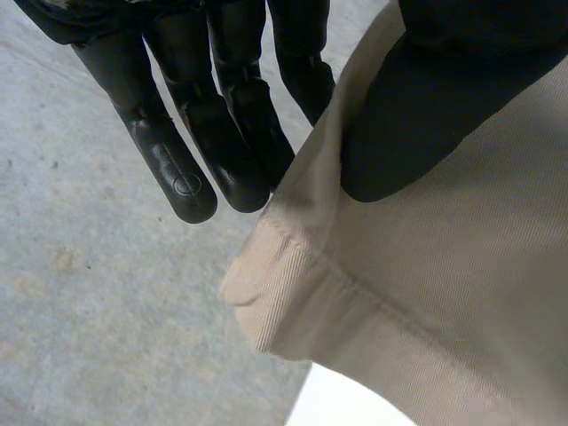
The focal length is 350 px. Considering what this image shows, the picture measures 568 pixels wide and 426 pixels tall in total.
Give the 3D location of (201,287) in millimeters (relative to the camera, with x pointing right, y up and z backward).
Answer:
(-130, -110, -539)

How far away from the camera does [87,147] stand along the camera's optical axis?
52.4 cm

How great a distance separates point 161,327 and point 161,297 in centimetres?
4.5

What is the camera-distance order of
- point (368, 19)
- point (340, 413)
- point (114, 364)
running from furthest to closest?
point (368, 19)
point (114, 364)
point (340, 413)

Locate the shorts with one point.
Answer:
[426,292]

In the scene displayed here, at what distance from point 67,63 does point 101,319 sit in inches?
15.41

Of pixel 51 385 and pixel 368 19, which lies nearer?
pixel 51 385

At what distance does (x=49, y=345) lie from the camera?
49.3 centimetres

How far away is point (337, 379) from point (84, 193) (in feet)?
1.486

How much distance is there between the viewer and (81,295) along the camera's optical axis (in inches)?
19.92

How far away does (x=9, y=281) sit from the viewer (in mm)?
490

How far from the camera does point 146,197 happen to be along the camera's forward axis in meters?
0.535

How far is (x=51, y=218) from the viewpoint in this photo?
506 millimetres

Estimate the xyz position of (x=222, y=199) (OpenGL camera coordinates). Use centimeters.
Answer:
(-10.0, 2.7, -55.6)

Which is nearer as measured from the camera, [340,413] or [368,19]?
[340,413]

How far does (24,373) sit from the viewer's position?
19.08 inches

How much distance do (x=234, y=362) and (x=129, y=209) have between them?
287 millimetres

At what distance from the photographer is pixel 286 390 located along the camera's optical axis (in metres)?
0.551
